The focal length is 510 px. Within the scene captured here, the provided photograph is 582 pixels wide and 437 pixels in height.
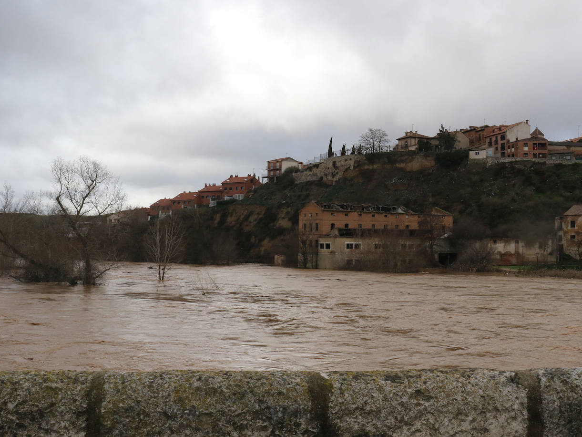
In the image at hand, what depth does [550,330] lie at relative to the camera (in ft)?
62.0

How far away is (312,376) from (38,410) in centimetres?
132

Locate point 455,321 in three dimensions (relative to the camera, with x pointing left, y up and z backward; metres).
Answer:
(-7.12, -4.43, -21.79)

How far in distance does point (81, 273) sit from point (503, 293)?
103 feet

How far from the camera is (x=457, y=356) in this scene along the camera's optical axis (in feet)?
44.9

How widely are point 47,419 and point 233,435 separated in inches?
34.7

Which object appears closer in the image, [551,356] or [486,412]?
[486,412]

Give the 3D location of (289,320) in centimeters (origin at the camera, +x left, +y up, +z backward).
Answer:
(6, -433, -2150)

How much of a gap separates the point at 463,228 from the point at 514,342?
212 feet

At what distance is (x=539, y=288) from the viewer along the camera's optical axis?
136 ft

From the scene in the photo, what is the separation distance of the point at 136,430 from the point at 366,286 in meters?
41.9

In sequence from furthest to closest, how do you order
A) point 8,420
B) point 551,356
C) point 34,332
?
point 34,332 > point 551,356 > point 8,420

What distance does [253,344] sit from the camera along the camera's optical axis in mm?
15517

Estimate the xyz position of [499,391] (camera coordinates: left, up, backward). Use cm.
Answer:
(-109, -91, -265)

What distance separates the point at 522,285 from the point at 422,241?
29.4 metres

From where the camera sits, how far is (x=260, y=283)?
4656 centimetres

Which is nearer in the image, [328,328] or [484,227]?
[328,328]

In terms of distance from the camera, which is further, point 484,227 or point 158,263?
point 484,227

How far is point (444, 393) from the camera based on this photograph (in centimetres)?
262

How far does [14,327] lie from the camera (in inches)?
716

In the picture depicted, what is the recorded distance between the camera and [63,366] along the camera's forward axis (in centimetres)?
1194

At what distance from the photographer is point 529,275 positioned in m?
56.9

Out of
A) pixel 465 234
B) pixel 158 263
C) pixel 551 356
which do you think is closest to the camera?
pixel 551 356
